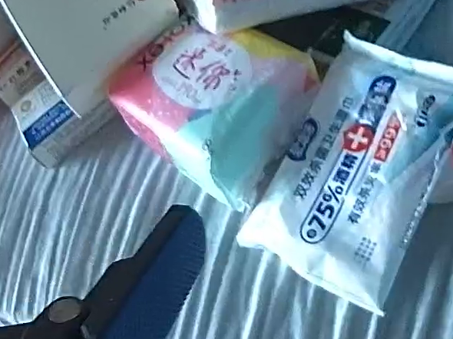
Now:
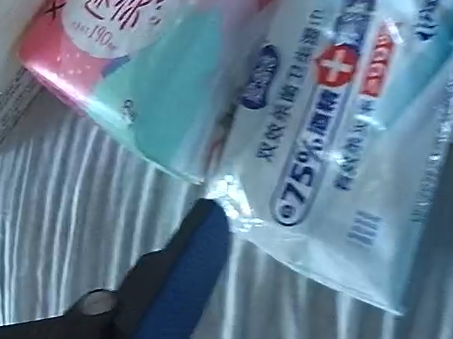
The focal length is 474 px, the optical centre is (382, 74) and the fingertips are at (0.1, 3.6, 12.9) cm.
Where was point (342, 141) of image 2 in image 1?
[357, 189]
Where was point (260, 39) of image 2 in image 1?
[304, 112]
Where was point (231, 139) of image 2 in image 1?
[275, 180]
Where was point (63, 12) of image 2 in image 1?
[153, 66]
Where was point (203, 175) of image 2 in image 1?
[249, 203]
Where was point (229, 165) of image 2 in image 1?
[271, 198]
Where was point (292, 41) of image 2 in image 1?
[327, 117]
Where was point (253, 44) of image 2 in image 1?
[299, 115]
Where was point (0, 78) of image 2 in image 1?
[85, 105]
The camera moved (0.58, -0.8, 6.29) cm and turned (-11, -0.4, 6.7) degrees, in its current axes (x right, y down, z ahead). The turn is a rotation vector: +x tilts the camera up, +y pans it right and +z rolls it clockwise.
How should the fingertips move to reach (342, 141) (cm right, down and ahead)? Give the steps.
Match in image 1: (357, 189)
Lens distortion: too large to triangulate
Depth by eye ≈ 13.6 cm
Right of the camera = (x - centre x) × depth / focal length = (342 - 382) × 13.6 / 474 = -1.1 cm
Down from the camera = (y - centre y) × depth / focal length = (141 - 74) × 13.6 / 474 = 1.9 cm
Offset = (right, down, depth) - fingertips = (-1.1, 1.9, 13.6) - (0.1, 3.6, 12.9) = (-1.2, -1.7, 0.7) cm
Between the fingers? maybe
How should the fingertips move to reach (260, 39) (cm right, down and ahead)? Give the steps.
Match in image 1: (304, 112)
Lens distortion: small
With the camera's turn undone = (304, 112) rotated by (11, 0.4, -6.7) degrees = (307, 30)
Disparity in x = 307 - 260 = 47 px
Pixels from centre = 307 - 382 = -75 px
Depth = (focal length × move right - pixels from centre × move ahead) / disparity = (474 × 0.58 - (-75) × 6.29) / 47 = (274.92 - (-471.75)) / 47 = 746.67 / 47 = 15.9 cm
Right of the camera = (x - centre x) × depth / focal length = (260 - 382) × 15.9 / 474 = -4.1 cm
Down from the camera = (y - centre y) × depth / focal length = (39 - 74) × 15.9 / 474 = -1.2 cm
Offset = (right, down, depth) - fingertips = (-4.1, -1.2, 15.9) - (0.1, 3.6, 12.9) = (-4.2, -4.8, 3.0) cm
Between the fingers? no
